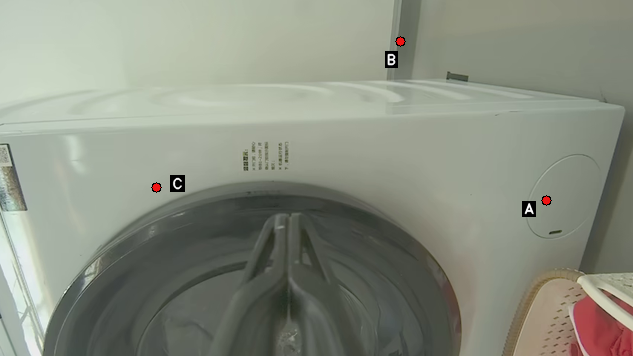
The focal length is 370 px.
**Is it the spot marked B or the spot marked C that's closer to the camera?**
The spot marked C

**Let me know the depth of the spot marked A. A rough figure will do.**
46 cm

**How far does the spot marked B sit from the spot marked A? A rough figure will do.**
70 cm

